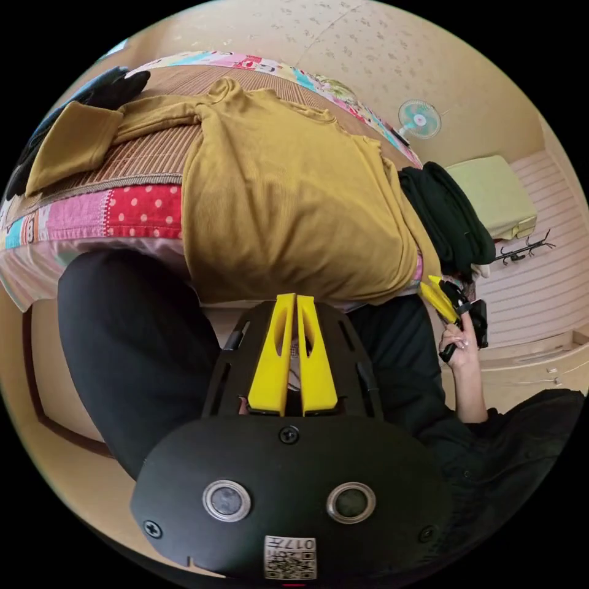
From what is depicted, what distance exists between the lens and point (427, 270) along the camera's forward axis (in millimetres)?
389
